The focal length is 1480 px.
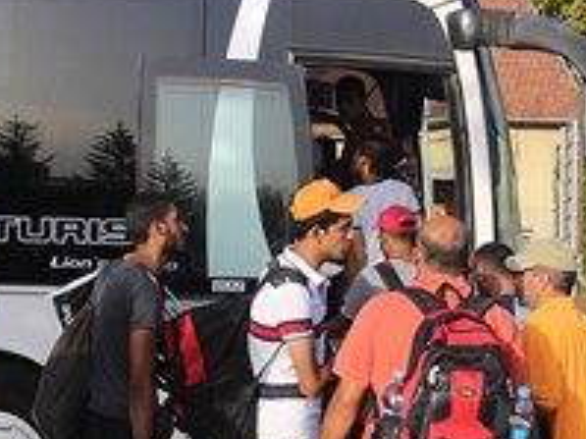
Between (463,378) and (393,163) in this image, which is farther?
(393,163)

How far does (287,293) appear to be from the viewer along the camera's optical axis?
538 cm

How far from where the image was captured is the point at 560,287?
577 centimetres

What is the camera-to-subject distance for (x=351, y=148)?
25.5 feet

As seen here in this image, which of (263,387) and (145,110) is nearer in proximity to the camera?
(263,387)

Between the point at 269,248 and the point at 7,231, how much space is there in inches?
53.5

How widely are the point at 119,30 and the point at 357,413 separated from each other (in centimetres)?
326

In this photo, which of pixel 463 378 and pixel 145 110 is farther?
pixel 145 110

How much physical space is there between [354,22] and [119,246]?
5.53ft

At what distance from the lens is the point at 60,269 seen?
7541 mm

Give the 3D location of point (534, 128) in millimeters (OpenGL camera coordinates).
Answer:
(6035, 2275, -37932)

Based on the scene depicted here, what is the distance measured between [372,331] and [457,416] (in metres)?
0.44

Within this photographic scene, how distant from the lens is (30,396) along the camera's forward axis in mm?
7579

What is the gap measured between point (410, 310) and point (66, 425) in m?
1.58

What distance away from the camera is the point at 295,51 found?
7663 millimetres

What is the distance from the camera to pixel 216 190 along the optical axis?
7531 millimetres

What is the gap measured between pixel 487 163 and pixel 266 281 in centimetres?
263

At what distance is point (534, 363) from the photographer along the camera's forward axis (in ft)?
18.3

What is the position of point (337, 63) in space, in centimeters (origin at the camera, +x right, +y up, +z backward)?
(22, 81, -775)

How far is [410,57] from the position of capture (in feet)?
25.6

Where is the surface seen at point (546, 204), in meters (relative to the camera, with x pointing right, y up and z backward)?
(6.21, 0.34, -37.10)
